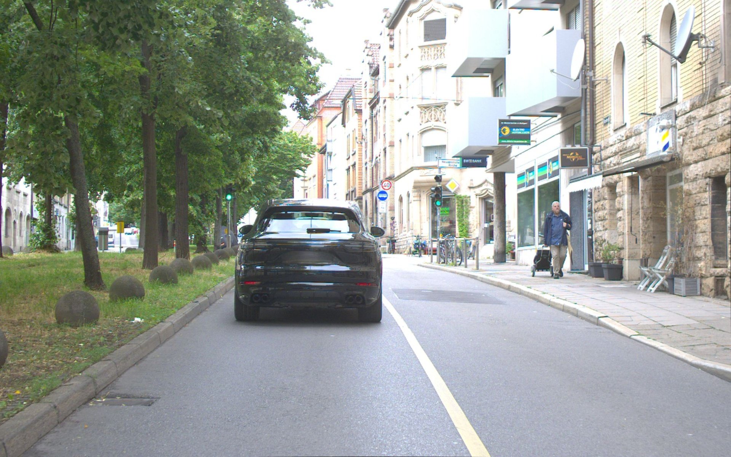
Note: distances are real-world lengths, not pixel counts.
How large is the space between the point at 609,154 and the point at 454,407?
69.9 ft

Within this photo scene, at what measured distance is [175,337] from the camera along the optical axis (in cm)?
1471

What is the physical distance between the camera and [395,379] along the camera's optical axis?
11795 millimetres

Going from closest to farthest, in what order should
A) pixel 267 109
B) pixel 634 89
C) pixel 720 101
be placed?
pixel 720 101, pixel 634 89, pixel 267 109

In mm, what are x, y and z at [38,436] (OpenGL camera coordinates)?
(-2056, -1339, -8266)

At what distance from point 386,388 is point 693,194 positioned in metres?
13.4

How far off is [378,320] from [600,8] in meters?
16.7

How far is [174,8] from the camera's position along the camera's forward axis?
16.4 metres

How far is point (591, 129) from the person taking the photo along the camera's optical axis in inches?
1316

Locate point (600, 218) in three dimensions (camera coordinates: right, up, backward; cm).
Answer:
(564, 13, -3105)

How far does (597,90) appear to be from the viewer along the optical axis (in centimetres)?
3125

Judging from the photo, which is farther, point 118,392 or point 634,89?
point 634,89

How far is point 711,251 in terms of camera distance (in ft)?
74.0

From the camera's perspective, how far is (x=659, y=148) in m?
25.8

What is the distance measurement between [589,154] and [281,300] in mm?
15336

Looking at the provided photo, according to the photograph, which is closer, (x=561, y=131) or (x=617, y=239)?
(x=617, y=239)

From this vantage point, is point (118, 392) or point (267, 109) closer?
point (118, 392)

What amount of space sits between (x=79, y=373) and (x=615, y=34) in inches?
873

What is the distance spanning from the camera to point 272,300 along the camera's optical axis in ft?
54.0

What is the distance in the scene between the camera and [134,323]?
15480 millimetres

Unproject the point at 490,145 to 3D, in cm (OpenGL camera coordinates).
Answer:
(421, 257, -4295)

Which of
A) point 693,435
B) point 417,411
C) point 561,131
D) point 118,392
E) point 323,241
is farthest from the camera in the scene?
point 561,131

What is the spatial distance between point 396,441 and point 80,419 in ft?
7.80
